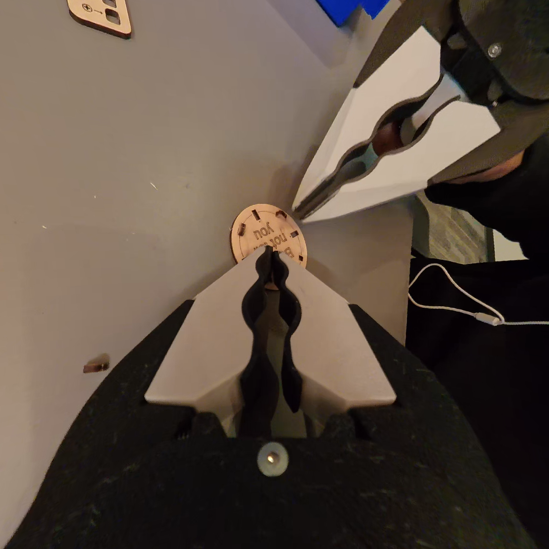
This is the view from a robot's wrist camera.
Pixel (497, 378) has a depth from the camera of 17 cm.
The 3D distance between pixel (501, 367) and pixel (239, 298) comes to 18 cm.
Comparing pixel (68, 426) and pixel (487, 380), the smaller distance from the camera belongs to pixel (68, 426).
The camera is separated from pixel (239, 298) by 10 cm.
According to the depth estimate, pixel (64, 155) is 11 cm from the camera.
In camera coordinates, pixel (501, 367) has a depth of 17 cm.
